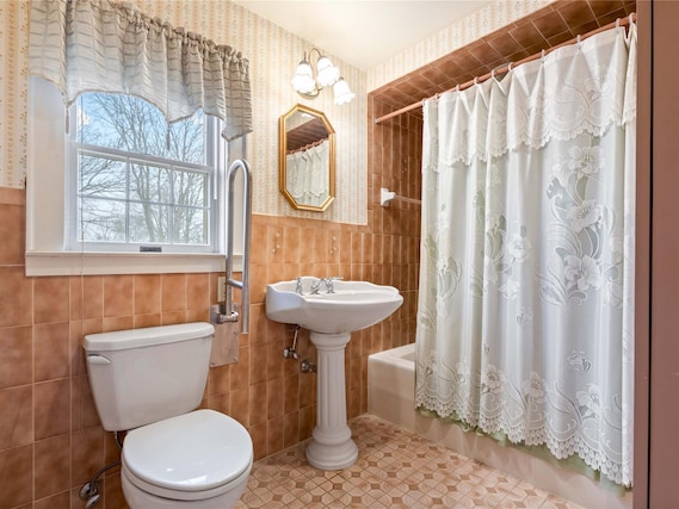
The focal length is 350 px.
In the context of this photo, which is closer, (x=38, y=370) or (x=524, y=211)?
(x=38, y=370)

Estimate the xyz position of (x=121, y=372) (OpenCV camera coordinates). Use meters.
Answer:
(-0.78, 0.42, 1.21)

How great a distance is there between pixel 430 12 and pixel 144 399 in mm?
2203

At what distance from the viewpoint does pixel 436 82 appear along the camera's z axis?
7.37 ft

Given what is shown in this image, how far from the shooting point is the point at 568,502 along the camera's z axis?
154 cm

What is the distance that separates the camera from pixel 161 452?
1.07 m

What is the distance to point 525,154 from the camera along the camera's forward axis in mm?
1659

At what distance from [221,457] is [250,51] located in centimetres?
179

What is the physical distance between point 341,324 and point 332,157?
1.03 metres

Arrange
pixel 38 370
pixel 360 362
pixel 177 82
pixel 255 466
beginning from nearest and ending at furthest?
pixel 38 370, pixel 177 82, pixel 255 466, pixel 360 362

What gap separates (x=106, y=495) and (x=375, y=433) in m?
1.35

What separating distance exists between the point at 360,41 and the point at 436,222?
1.13 meters

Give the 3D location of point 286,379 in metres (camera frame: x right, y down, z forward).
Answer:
(-0.29, 0.68, 1.90)

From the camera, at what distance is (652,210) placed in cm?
38

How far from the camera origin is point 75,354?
49.1 inches

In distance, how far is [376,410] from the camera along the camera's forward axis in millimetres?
2291

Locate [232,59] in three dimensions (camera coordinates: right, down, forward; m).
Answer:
(-0.51, -0.93, 1.63)

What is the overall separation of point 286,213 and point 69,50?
1086mm

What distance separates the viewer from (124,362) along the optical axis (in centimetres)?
121

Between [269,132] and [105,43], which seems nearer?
[105,43]

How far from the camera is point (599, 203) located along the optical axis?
1.46m

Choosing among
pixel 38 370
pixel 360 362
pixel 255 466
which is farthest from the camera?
pixel 360 362

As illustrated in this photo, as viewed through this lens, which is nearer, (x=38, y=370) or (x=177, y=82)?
(x=38, y=370)
